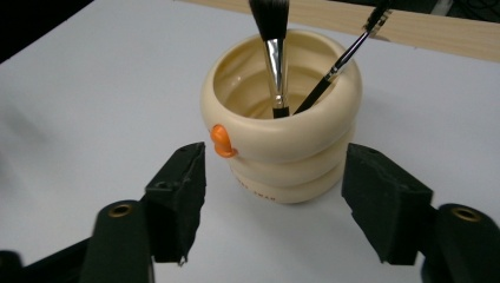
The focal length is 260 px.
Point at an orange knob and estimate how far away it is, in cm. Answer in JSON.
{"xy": [219, 140], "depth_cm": 14.8}
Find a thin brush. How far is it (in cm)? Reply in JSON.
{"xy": [344, 56], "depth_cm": 14.1}
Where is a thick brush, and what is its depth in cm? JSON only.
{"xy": [271, 35], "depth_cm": 16.8}
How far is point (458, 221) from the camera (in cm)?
6.1
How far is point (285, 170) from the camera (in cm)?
16.0
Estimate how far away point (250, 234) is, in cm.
19.9
